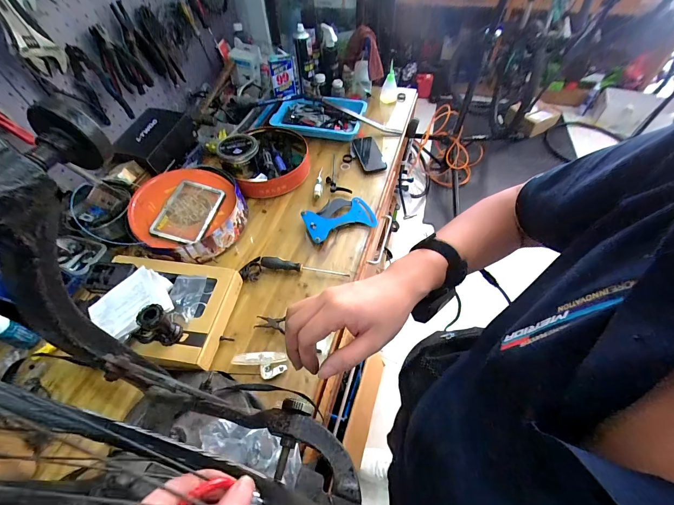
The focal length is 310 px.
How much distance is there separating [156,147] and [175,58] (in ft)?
1.07

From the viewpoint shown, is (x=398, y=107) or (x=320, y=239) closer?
(x=320, y=239)

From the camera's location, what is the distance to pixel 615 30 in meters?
1.35

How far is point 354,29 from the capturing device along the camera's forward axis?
111.8cm

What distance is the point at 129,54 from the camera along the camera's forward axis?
820mm

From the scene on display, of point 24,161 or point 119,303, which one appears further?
point 119,303

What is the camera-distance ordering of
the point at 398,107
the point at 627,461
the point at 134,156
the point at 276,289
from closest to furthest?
1. the point at 627,461
2. the point at 276,289
3. the point at 134,156
4. the point at 398,107

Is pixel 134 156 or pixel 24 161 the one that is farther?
pixel 134 156

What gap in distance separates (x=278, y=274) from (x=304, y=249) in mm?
112

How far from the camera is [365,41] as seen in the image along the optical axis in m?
1.28

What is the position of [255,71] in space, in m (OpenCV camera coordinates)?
(-0.301, -0.672, 1.139)

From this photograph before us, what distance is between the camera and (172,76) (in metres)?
1.01

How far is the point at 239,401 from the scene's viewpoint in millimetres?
579

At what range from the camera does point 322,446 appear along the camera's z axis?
25.7 cm

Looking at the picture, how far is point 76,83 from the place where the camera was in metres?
0.74

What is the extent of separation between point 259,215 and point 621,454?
0.86 metres

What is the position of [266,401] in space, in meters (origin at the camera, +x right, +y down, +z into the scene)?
(-0.134, 0.284, 0.585)

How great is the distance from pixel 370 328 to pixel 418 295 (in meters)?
0.07

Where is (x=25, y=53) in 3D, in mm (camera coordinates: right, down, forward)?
(-608, -387, 598)

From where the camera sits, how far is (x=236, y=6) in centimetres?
100.4

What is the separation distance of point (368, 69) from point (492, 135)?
1.50 meters

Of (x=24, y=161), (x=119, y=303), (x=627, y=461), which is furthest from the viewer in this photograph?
(x=119, y=303)

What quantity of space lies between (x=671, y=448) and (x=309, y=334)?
0.757ft
